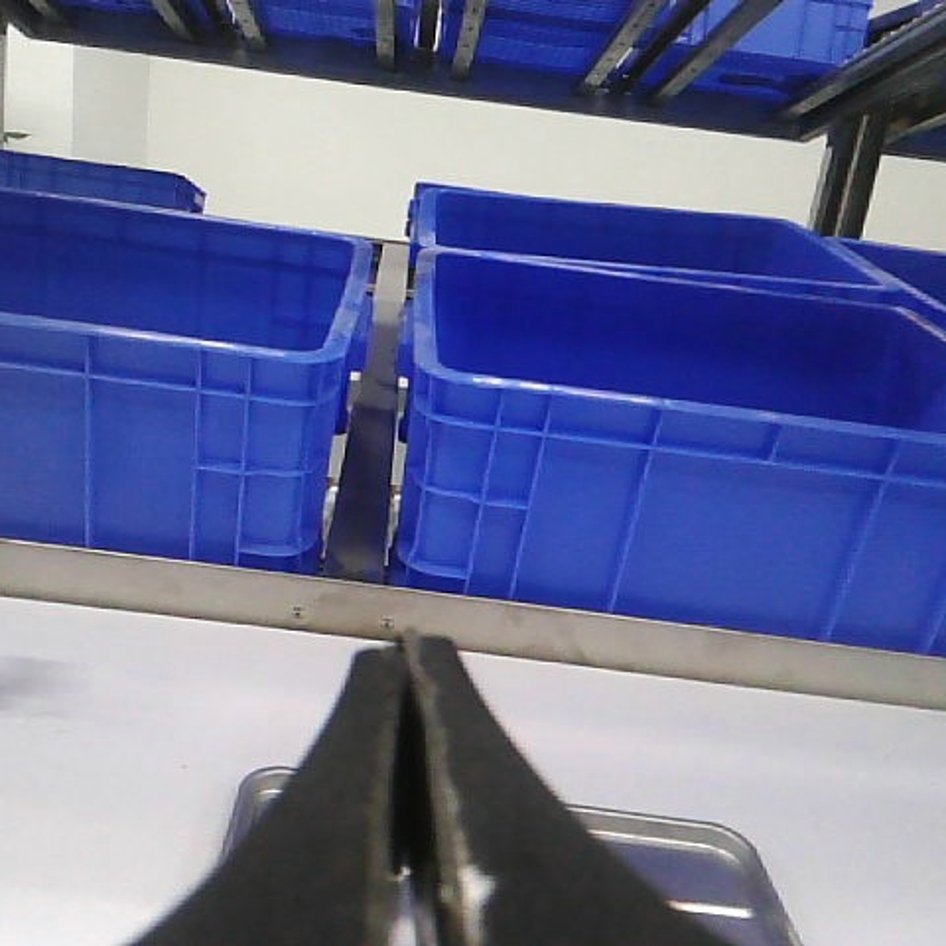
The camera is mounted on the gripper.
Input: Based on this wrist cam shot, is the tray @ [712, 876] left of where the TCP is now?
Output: no
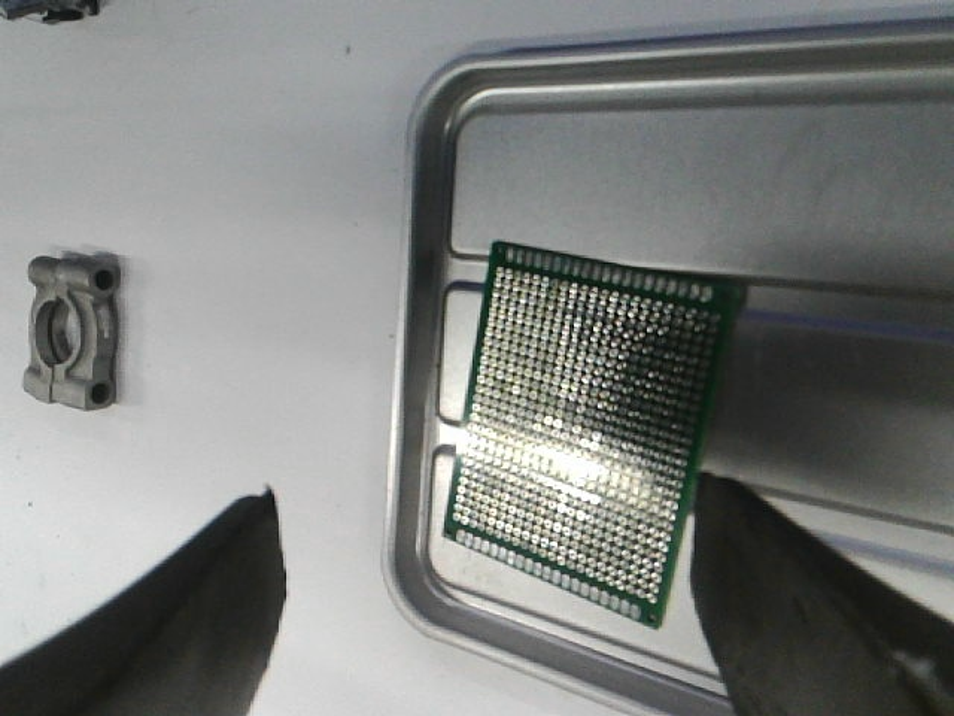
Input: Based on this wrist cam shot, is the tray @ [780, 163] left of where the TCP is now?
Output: no
